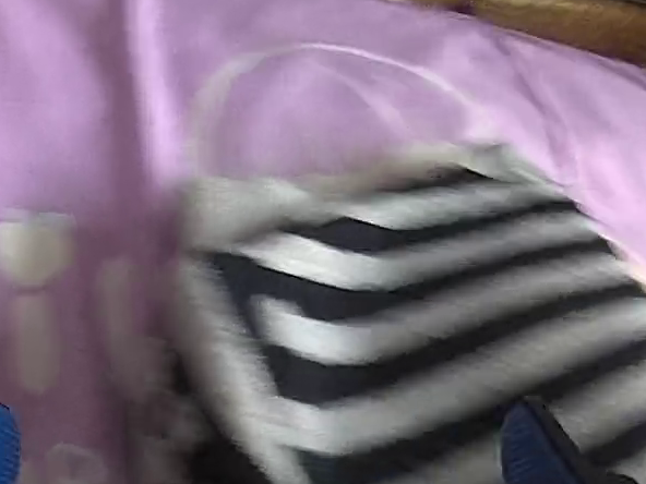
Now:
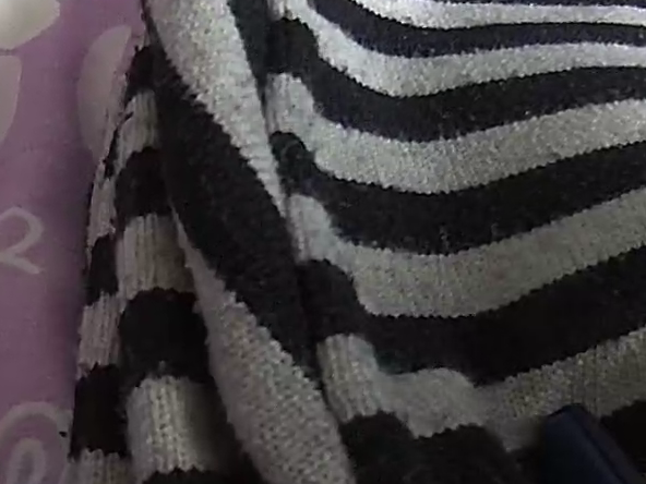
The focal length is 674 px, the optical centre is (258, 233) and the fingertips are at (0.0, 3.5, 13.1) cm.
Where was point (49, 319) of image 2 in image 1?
out of view
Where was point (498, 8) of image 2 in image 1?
[431, 251]
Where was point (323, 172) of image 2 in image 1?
[318, 454]
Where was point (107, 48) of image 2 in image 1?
[117, 284]
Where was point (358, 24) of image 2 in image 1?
[326, 301]
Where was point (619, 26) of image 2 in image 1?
[528, 254]
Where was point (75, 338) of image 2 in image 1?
out of view
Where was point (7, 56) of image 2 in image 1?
[36, 294]
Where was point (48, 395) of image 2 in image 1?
out of view
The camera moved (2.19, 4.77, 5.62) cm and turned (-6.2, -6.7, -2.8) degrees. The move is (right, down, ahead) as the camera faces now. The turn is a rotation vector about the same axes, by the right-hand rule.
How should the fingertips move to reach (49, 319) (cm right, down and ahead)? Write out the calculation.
Same point in image 1: out of view, so can't triangulate
Depth ≈ 13.6 cm
Right of the camera ≈ -4.4 cm
Down from the camera ≈ 1.8 cm
From the fingertips = (right, down, depth) − fingertips = (-4.4, 1.8, 13.6) − (0.0, 3.5, 13.1) = (-4.4, -1.7, 0.5) cm
Between the fingers? maybe
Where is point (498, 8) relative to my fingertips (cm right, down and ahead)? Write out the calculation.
Same point in image 1: (431, 251)
Lens distortion: too large to triangulate
Depth ≈ 16.5 cm
Right of the camera ≈ 6.4 cm
Down from the camera ≈ -6.0 cm
From the fingertips = (right, down, depth) − fingertips = (6.4, -6.0, 16.5) − (0.0, 3.5, 13.1) = (6.4, -9.5, 3.4) cm
Between the fingers? no
